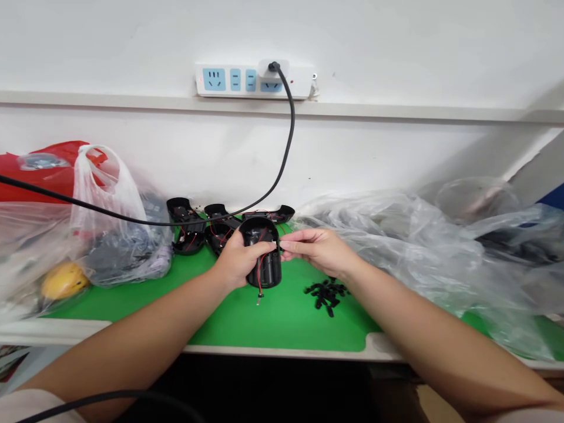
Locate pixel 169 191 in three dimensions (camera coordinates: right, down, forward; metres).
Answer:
(-0.307, -0.073, 0.466)

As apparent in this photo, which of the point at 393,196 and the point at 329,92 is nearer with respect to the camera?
the point at 329,92

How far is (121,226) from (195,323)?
0.706 feet

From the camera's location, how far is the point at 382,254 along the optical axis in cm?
32.6

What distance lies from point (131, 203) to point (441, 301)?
1.605ft

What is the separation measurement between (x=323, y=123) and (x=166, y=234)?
430 millimetres

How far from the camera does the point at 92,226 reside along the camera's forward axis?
243 mm

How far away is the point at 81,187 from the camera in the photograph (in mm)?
230

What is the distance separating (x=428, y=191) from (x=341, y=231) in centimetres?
32.3

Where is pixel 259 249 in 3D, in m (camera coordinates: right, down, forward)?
(-0.034, 0.074, 0.273)

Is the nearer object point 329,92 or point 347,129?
point 329,92

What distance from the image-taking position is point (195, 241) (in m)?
0.39

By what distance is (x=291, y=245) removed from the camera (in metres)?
0.30

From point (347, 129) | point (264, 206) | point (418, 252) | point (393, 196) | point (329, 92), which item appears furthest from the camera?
point (264, 206)

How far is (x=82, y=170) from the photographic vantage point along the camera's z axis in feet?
0.75

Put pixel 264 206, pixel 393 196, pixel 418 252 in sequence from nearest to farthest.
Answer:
1. pixel 418 252
2. pixel 393 196
3. pixel 264 206

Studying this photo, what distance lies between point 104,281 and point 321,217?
1.523ft

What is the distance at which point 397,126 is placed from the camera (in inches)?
15.82

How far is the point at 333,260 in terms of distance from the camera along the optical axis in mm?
276

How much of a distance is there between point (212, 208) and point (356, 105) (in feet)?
1.34

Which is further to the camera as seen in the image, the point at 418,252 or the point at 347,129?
the point at 347,129

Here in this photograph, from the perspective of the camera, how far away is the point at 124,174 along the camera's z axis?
0.798ft

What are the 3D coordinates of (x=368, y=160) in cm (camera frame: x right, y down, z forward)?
(19.3, -15.4, 45.6)
